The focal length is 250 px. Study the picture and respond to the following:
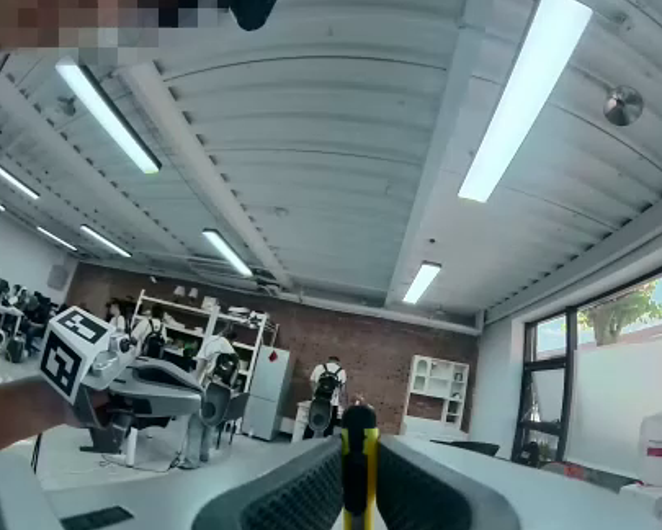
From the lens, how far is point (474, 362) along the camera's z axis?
4866mm

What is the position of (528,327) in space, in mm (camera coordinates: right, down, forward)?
(3712, 1040, 3717)

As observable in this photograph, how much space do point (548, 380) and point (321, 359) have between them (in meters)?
4.548

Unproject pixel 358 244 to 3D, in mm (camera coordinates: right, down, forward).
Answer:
(418, -316, 3798)

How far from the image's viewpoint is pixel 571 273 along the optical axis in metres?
2.462

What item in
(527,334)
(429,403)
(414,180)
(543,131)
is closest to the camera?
(543,131)

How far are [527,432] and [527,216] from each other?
3.602 meters

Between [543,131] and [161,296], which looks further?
[161,296]

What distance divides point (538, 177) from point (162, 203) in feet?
16.945

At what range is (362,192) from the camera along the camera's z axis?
2.797 metres

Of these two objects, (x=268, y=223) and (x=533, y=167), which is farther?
(x=268, y=223)

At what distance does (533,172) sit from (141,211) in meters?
5.955

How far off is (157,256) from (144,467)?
547.7cm

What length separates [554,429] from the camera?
225.7cm

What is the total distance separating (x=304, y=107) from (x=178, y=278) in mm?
6030

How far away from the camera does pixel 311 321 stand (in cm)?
574.3

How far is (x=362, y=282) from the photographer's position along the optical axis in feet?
16.579

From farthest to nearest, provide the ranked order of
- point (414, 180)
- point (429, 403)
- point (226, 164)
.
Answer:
point (429, 403)
point (226, 164)
point (414, 180)

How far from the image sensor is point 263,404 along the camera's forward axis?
4.329 metres

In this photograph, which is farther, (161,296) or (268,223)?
(161,296)

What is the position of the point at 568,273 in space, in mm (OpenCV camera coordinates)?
(3159, -35, 2519)

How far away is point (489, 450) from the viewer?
1.741 m

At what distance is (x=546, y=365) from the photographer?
2.954 metres
